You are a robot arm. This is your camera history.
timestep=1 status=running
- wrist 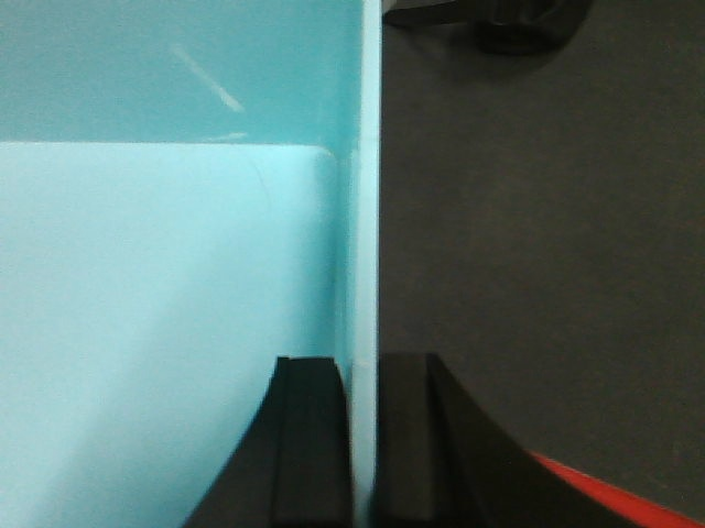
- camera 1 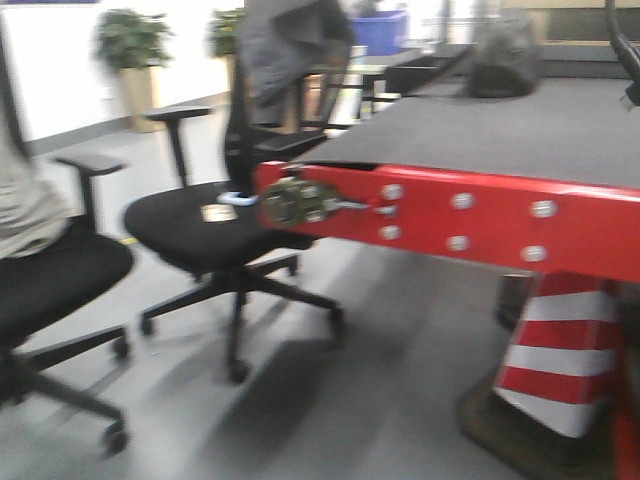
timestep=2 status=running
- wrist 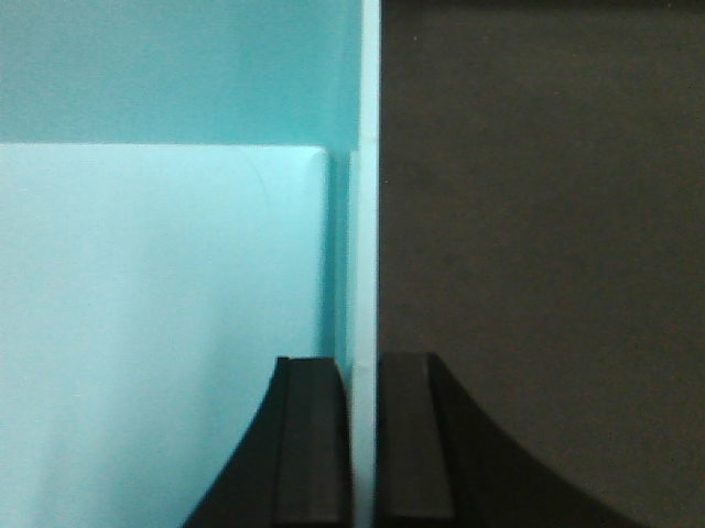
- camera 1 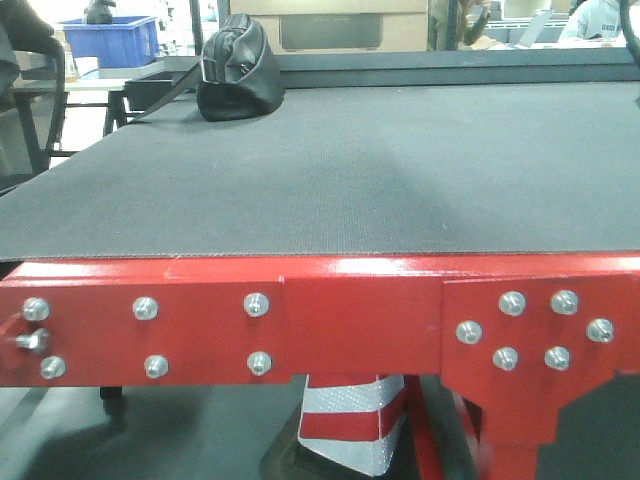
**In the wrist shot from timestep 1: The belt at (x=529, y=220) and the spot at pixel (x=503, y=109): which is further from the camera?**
the spot at pixel (x=503, y=109)

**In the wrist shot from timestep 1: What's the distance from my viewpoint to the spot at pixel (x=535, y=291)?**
0.503 m

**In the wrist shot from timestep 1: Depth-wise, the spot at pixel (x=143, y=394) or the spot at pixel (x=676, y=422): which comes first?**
the spot at pixel (x=143, y=394)

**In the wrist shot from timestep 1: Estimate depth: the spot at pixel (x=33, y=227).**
0.215 m

